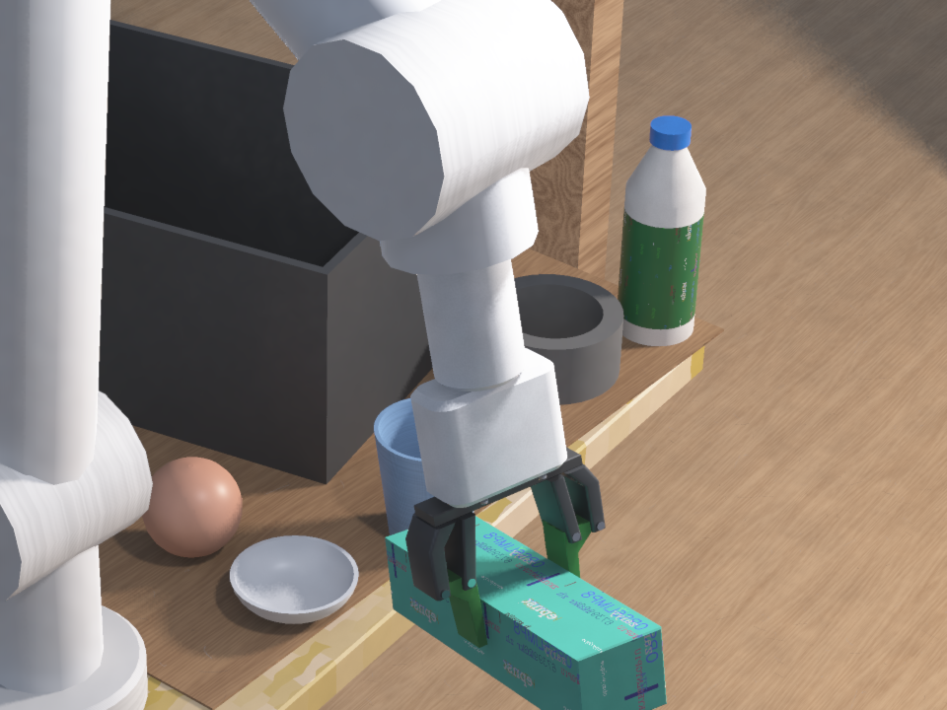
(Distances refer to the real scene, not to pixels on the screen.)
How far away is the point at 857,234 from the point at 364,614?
229.6 centimetres

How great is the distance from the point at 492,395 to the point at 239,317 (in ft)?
1.923

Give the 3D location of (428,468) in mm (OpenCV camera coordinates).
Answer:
(-22, 55, 1298)

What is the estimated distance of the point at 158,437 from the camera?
1.922 metres

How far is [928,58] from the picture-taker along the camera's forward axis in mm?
4439

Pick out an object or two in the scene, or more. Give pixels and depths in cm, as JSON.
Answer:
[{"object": "bowl", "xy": [294, 578], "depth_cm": 178.3}, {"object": "bottle", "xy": [662, 239], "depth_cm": 199.6}]

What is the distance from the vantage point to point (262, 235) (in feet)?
6.988

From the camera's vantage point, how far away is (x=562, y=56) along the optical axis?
123.1cm

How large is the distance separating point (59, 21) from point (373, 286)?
0.530 meters

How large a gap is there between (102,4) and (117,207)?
0.803 meters

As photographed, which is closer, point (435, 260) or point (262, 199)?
point (435, 260)

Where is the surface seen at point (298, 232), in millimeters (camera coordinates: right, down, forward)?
(-137, -96, 2113)

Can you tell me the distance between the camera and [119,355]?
6.253 feet

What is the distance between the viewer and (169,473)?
1776 millimetres

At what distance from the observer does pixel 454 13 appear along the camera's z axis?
3.976ft

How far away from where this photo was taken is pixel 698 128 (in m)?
4.205

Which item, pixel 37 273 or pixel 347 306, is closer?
pixel 37 273

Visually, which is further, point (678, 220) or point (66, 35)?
point (678, 220)
